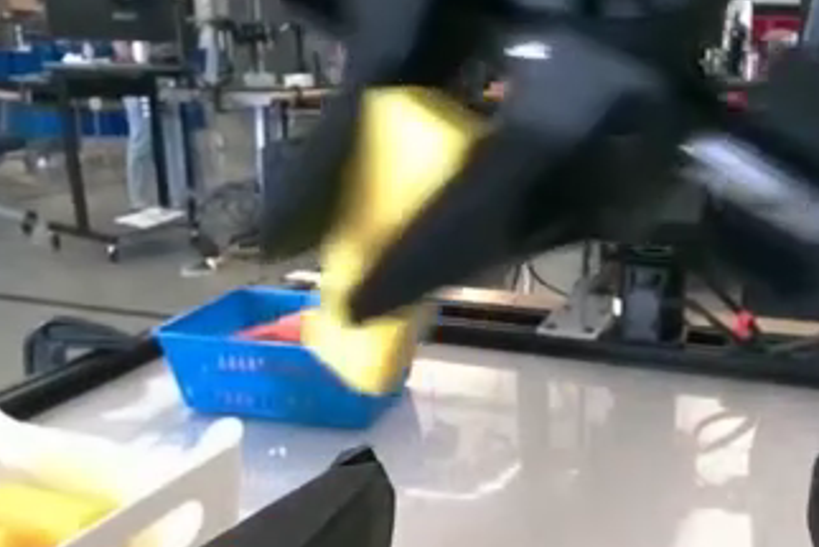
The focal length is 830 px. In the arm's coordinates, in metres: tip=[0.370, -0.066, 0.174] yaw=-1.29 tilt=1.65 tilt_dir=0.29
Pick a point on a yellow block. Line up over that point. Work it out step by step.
Yellow block: pixel (418, 128)
Going straight down, the gripper lands: below the image
Gap right in the image ~ -0.039 m
Gap up in the image ~ 0.087 m
Image right, in the arm's axes = (cos(yaw), sin(yaw)) = (cos(-1.29), sin(-1.29)) = (0.277, -0.961)
Image up, in the arm's axes = (-sin(yaw), cos(yaw)) = (0.961, 0.277)
Move = gap right * image right + gap up * image up = -0.039 * (0.277, -0.961) + 0.087 * (0.961, 0.277) = (0.073, 0.062) m
Goal = tip + move = (0.370, -0.066) + (0.073, 0.062) = (0.443, -0.004) m
Length of the move = sqrt(0.073**2 + 0.062**2) = 0.096 m
Lined up before the move (within 0.02 m)? 0.096 >= 0.02, so no
